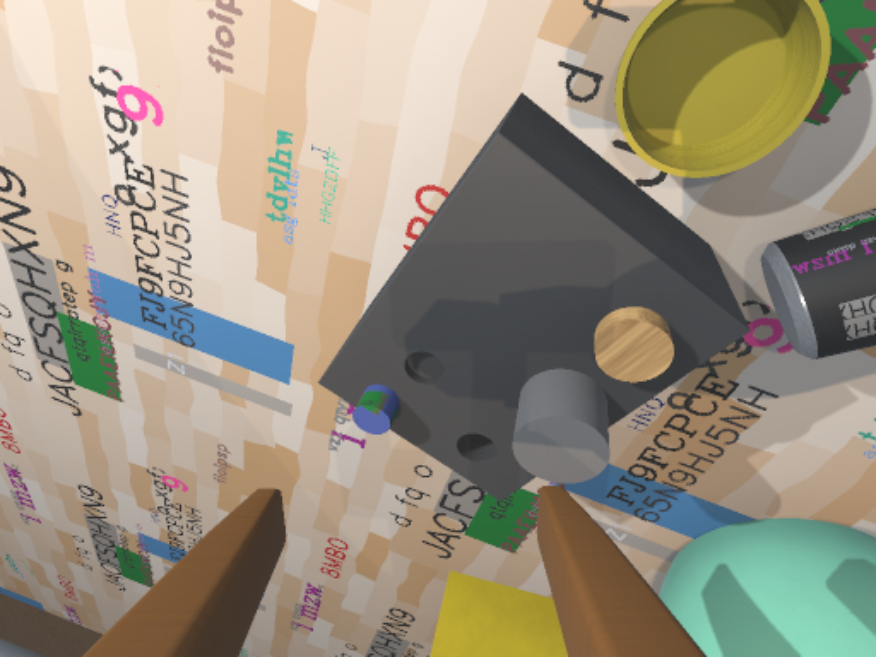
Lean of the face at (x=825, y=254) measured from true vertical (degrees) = 24 degrees
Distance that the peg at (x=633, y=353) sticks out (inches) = 0.4 inches
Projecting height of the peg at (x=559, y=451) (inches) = 1.1 inches
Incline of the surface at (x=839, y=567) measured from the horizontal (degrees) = 77 degrees
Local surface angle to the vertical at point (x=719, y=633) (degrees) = 3 degrees
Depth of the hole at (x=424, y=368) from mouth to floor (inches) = 0.2 inches
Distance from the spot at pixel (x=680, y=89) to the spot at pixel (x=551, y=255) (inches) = 3.7 inches
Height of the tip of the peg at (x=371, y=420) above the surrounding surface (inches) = 0.6 inches
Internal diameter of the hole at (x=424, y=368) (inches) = 0.7 inches
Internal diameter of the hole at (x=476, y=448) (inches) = 0.8 inches
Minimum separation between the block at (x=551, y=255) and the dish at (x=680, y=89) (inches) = 0.5 inches
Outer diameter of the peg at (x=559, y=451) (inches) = 1.4 inches
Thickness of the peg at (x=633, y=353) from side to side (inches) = 1.1 inches
